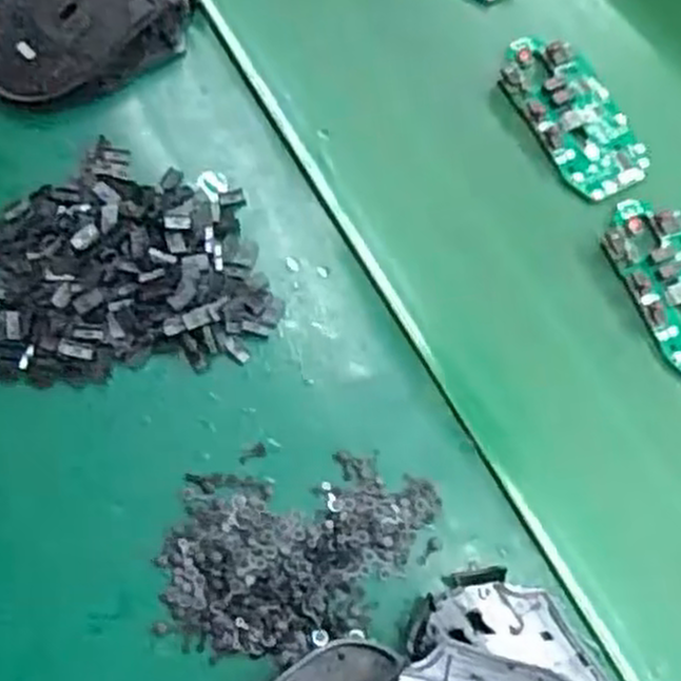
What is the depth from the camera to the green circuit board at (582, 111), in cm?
44.2
